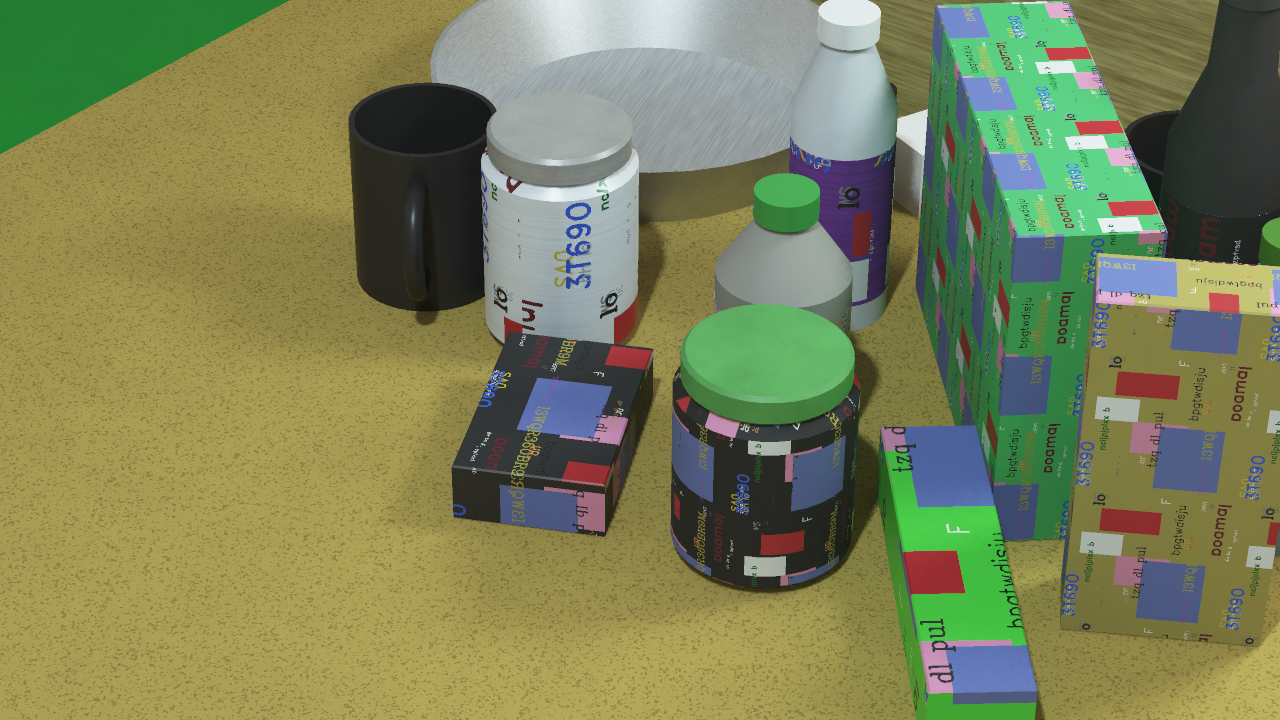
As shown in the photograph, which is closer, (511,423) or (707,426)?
(707,426)

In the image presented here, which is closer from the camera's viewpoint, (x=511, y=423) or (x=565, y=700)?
(x=565, y=700)

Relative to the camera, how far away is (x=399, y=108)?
1510mm

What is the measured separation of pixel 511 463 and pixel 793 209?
17.3 cm

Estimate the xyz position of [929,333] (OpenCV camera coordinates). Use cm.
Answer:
(14.6, -1.3, 147.9)

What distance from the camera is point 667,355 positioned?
4.810ft

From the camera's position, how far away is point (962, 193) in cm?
137.2

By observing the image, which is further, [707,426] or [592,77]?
[592,77]

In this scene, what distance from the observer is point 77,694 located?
4.106ft

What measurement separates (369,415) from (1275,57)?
459 millimetres

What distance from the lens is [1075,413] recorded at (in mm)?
1304

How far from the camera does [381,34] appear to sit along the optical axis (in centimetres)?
174.4

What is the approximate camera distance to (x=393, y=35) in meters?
1.743

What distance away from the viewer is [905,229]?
61.65 inches

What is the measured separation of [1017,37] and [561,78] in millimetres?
372

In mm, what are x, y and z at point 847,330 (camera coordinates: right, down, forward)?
(96, -14, 1355)

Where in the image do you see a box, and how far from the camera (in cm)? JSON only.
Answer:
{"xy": [952, 577], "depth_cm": 126.0}

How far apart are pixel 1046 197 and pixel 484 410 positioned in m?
0.284
